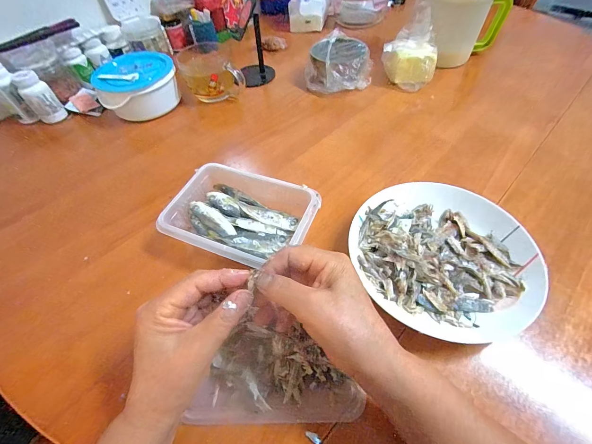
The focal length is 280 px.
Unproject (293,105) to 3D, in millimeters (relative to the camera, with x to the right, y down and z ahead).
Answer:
(-4, -239, 579)

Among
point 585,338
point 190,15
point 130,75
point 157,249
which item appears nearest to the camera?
point 585,338

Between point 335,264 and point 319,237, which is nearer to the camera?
point 335,264

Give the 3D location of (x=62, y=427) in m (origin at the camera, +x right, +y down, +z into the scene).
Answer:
(-0.222, 0.196, 0.269)

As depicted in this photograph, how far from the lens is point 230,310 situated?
0.753ft

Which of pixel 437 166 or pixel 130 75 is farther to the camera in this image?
pixel 130 75

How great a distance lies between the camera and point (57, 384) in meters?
0.293

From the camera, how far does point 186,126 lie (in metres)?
0.572

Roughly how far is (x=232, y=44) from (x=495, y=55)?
68.0cm

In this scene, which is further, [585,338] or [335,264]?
[585,338]

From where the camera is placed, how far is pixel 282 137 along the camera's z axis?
1.696 ft

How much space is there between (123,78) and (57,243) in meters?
0.337

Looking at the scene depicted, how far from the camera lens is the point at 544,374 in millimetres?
270

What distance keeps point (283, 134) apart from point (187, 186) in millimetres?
219

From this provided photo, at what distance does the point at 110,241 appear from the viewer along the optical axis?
39.6 cm

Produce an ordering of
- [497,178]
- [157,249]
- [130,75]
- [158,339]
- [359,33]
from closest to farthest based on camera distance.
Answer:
[158,339] → [157,249] → [497,178] → [130,75] → [359,33]

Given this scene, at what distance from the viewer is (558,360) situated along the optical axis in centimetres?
27.8

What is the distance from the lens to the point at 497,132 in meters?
0.491

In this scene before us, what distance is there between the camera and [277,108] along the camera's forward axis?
580mm

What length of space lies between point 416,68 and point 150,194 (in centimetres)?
54.9

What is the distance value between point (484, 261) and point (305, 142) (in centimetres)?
32.7

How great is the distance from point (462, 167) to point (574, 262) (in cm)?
18.6

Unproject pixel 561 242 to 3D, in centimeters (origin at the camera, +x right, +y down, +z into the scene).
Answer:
(33.4, 2.5, 35.6)
